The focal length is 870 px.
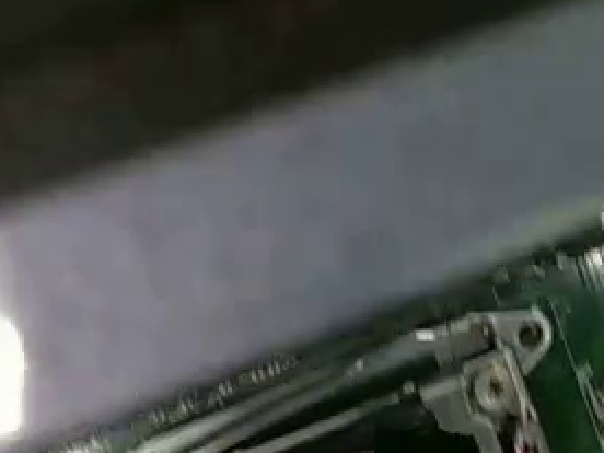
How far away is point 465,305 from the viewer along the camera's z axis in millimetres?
181

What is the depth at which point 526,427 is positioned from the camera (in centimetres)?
18.0

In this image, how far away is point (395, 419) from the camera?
0.178m

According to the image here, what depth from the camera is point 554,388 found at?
0.610ft

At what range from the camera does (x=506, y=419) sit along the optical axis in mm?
180

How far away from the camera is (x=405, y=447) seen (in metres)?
0.143

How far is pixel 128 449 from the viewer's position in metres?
0.179
